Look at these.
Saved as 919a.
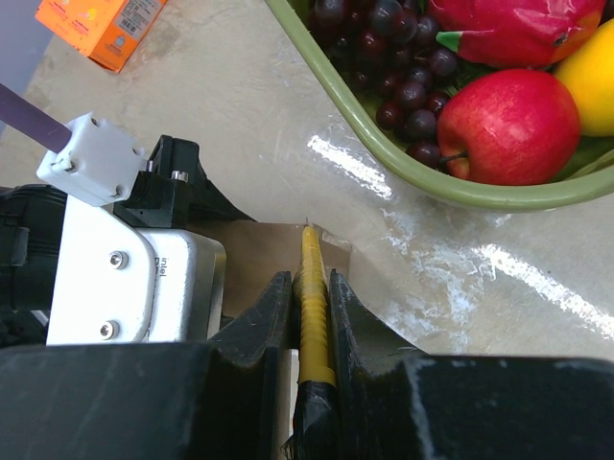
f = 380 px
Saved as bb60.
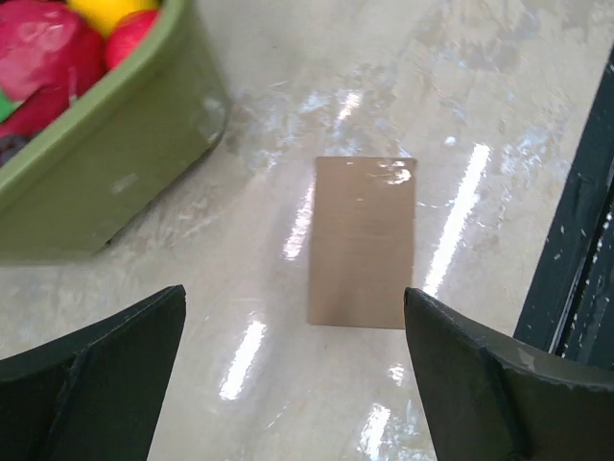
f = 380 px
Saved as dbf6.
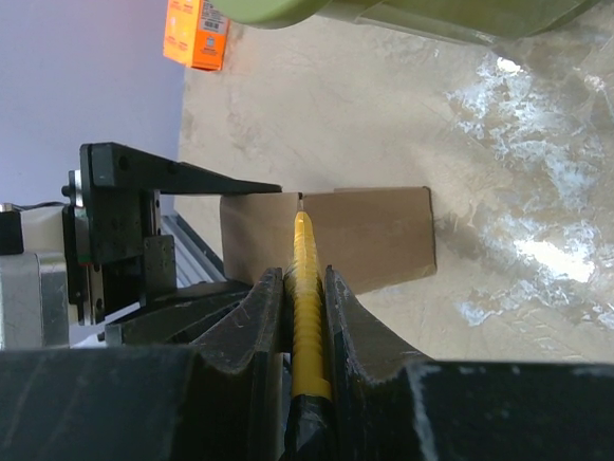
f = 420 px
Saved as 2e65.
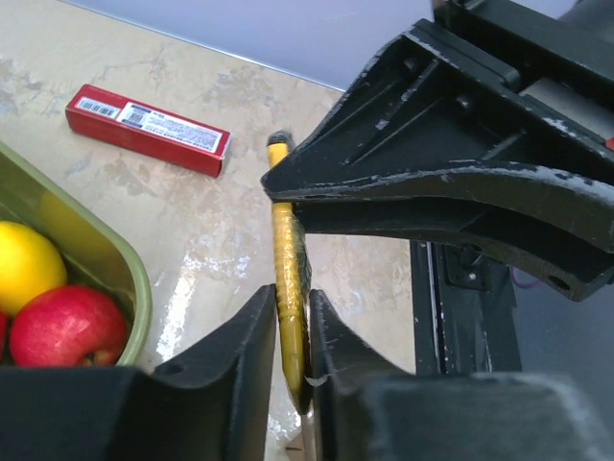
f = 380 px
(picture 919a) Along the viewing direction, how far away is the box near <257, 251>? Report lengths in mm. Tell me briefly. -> Estimated at 234 mm.
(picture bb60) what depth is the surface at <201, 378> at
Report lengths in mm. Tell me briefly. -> Depth: 324 mm.
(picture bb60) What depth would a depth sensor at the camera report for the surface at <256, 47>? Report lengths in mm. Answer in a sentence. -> It's roughly 361 mm from the lens.
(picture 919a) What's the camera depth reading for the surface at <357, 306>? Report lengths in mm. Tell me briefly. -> Depth: 114 mm.
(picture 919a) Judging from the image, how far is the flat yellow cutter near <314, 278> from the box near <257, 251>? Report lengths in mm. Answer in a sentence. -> I'd say 103 mm.
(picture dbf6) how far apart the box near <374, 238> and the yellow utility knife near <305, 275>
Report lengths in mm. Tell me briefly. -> ~130 mm
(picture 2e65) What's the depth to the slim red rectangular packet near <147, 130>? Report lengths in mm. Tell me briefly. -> Close to 450 mm.
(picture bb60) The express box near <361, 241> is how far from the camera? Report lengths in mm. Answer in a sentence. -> The camera is 221 mm from the express box near <361, 241>.
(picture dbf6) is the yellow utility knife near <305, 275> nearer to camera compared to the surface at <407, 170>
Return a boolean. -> True
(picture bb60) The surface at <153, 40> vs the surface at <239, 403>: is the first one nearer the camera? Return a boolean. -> True
